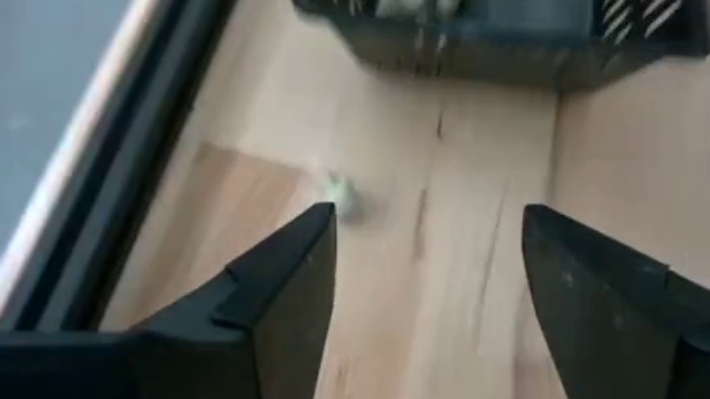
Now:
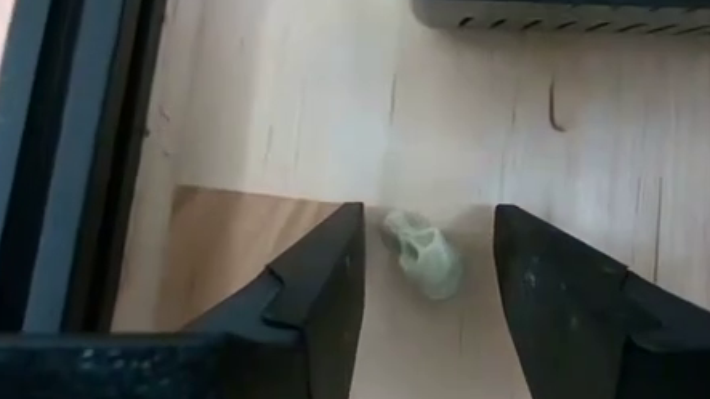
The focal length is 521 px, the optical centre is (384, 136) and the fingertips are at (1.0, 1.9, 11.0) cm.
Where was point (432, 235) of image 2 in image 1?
[346, 188]
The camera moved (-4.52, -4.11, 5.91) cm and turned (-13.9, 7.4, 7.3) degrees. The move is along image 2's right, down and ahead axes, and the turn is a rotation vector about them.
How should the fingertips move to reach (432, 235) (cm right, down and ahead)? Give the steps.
Same point in image 1: (346, 188)
Lens distortion: small
Without the rotation = (346, 188) rotated by (13.9, -7.4, -7.3) degrees = (276, 70)
Disparity in y = 70 - 235 = -165 px
Pixels from centre = 70 - 136 = -66 px
Depth = (focal length × move down - pixels from centre × move ahead) / disparity = (521 × (-4.11) - (-66) × 5.91) / (-165) = (-2141.31 - (-390.06)) / (-165) = -1751.25 / (-165) = 10.6 cm
Right of the camera = (x - centre x) × depth / focal length = (432 - 384) × 10.6 / 521 = 1.0 cm
Down from the camera = (y - centre y) × depth / focal length = (235 - 136) × 10.6 / 521 = 2.0 cm
From the fingertips = (right, down, depth) - fingertips = (1.0, 2.0, 10.6) - (1.0, 1.9, 11.0) = (0.0, 0.1, -0.4) cm
Is that point where the fingertips would close? yes
